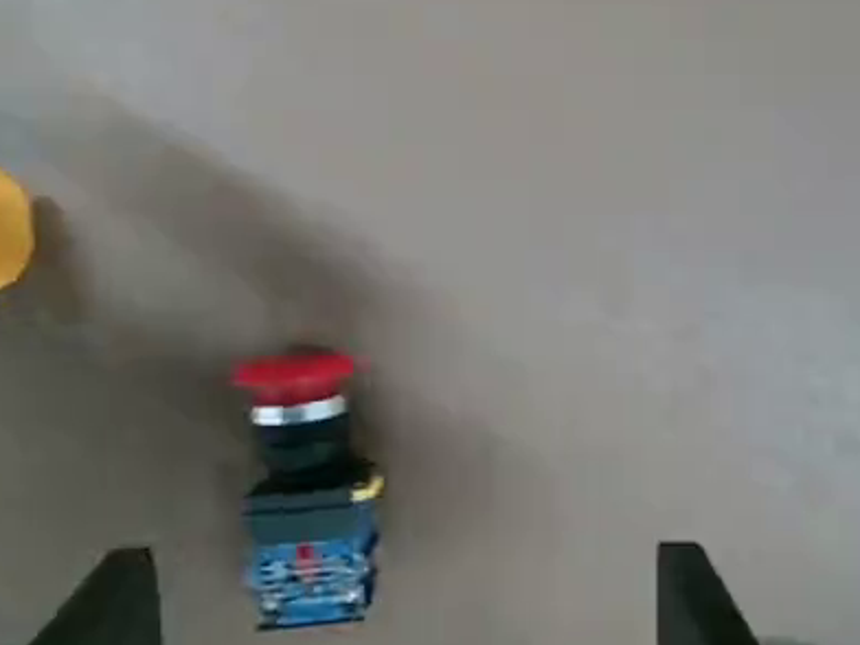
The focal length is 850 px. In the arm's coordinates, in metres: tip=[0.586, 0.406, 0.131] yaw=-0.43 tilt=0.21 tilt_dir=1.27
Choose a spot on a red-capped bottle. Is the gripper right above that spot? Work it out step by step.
Red-capped bottle: at (299, 481)
Where the gripper would land: (447, 459)
Error right in the image ≈ -0.044 m
Error up in the image ≈ -0.003 m
Image right, in the arm's axes = (cos(yaw), sin(yaw)) = (cos(-0.43), sin(-0.43)) = (0.909, -0.417)
Image up, in the arm's axes = (-sin(yaw), cos(yaw)) = (0.417, 0.909)
Move = error right × image right + error up × image up = -0.044 × (0.909, -0.417) + (-0.003) × (0.417, 0.909) = (-0.041, 0.016) m
New position = tip + move = (0.586, 0.406) + (-0.041, 0.016) = (0.545, 0.422) m
Length of the move = √((-0.041)² + 0.016²) = 0.044 m
Lined up (within 0.02 m)? 0.044 ≥ 0.02, so no
